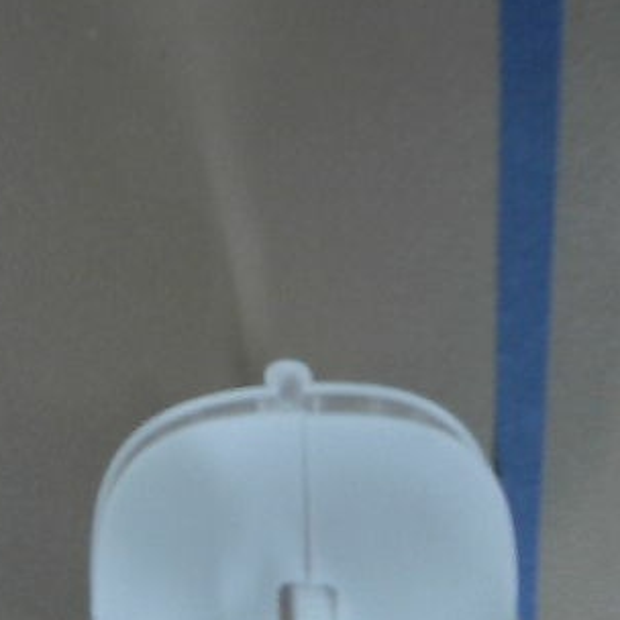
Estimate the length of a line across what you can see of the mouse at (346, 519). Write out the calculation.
True span ~ 5.6 cm
Opposite edges: (94, 519), (510, 519)
Span in pixels = 510 - 94 = 416 px
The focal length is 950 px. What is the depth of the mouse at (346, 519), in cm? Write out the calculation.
Depth = focal length * true span / span in pixels = 950 * 5.6 / 416 = 12.8 cm
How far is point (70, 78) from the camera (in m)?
0.143
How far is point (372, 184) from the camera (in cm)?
15.6
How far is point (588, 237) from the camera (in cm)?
16.5
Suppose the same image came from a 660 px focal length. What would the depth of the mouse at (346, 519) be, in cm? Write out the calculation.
Depth = focal length * true span / span in pixels = 660 * 5.6 / 416 = 8.9 cm
